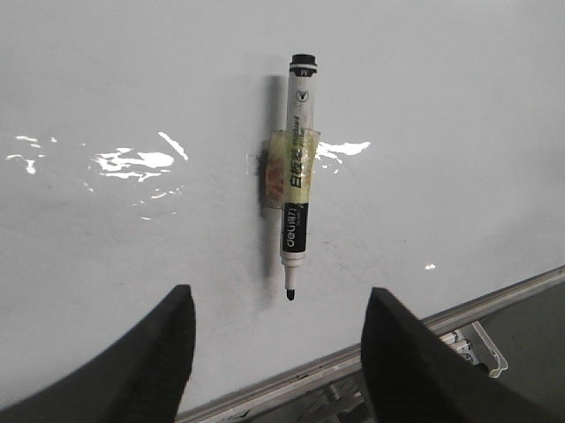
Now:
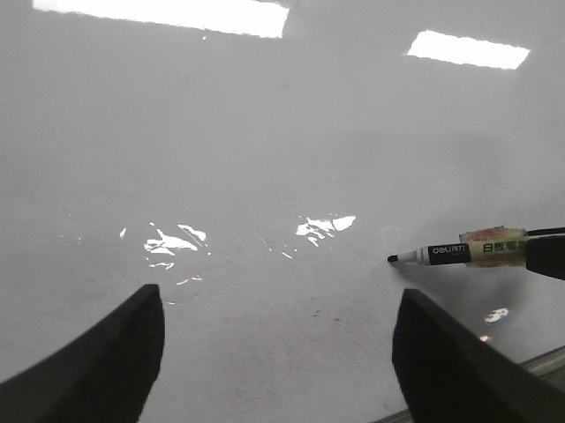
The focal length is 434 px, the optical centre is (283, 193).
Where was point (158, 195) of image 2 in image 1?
[129, 92]
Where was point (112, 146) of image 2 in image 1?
[70, 25]
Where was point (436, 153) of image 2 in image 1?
[444, 68]
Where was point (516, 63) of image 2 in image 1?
out of view
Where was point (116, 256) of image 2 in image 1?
[80, 162]
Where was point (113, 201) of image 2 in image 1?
[73, 95]
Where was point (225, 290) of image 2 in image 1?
[208, 207]
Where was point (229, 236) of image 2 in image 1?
[213, 147]
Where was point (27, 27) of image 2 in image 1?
out of view
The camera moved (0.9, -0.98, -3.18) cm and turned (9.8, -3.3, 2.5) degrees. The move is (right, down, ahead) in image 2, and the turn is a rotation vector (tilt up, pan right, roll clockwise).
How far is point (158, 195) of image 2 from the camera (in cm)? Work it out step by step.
Same point in image 1: (129, 92)
Lens distortion: small
Without the rotation = (129, 92) rotated by (-9.8, 3.3, -2.5) degrees = (157, 175)
Shift in y = 175 - 195 = -20 px
Pixels from centre = 175 - 193 = -18 px
Depth = (focal length × move down - pixels from centre × move ahead) / shift = (434 × (-0.98) - (-18) × (-3.18)) / (-20) = (-425.32 - 57.24) / (-20) = -482.56 / (-20) = 24.1 cm
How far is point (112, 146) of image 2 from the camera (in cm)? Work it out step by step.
Same point in image 1: (70, 25)
Lens distortion: small
Without the rotation = (70, 25) rotated by (-9.8, 3.3, -2.5) degrees = (104, 117)
Shift in y = 117 - 146 = -29 px
Pixels from centre = 117 - 193 = -76 px
Depth = (focal length × move down - pixels from centre × move ahead) / shift = (434 × (-0.98) - (-76) × (-3.18)) / (-29) = (-425.32 - 241.68) / (-29) = -667 / (-29) = 23.0 cm
